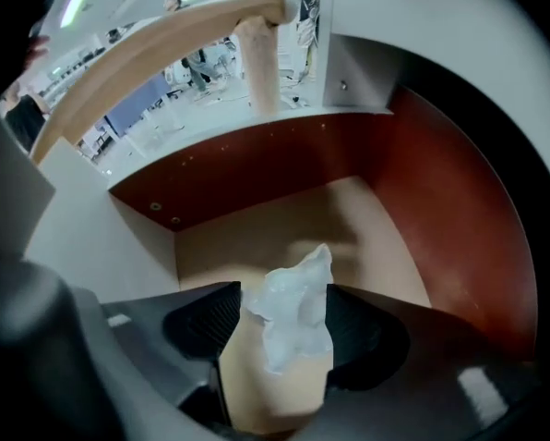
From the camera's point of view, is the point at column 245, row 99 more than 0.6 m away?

Yes

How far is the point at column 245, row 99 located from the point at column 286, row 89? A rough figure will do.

The point at column 245, row 99 and the point at column 286, row 89 are 0.5 m apart.

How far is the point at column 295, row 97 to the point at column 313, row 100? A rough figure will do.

A straight line from the point at column 295, row 97 to the point at column 313, row 100 would be 0.2 m long.

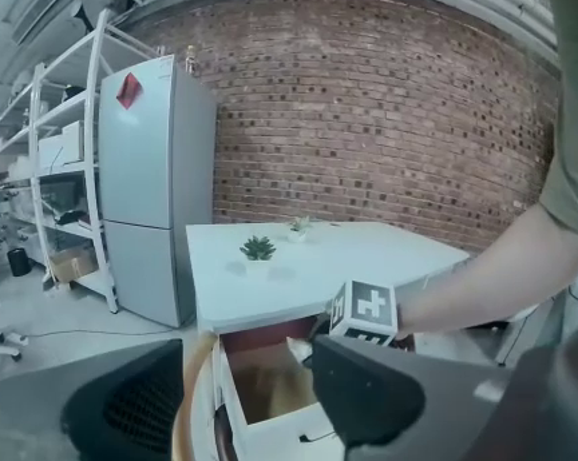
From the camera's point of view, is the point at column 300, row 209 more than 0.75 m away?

Yes

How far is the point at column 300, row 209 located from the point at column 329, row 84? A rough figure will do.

The point at column 300, row 209 and the point at column 329, row 84 are 0.8 m apart.

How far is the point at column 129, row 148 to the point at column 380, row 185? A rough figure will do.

A straight line from the point at column 129, row 148 to the point at column 380, row 185 would be 1.5 m long.

